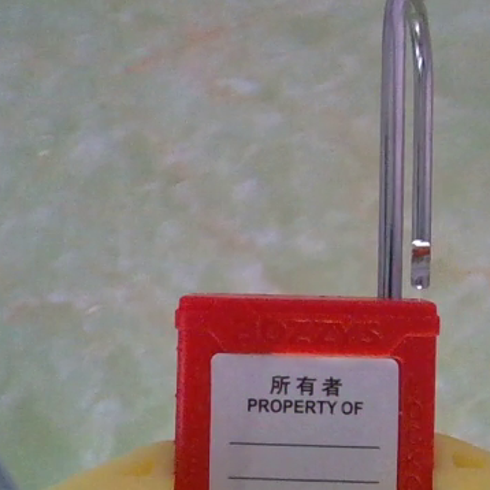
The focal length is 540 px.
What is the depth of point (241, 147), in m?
0.29
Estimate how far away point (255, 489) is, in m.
0.08
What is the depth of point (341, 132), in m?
0.27
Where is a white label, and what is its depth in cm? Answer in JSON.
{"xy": [305, 424], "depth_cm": 7.7}
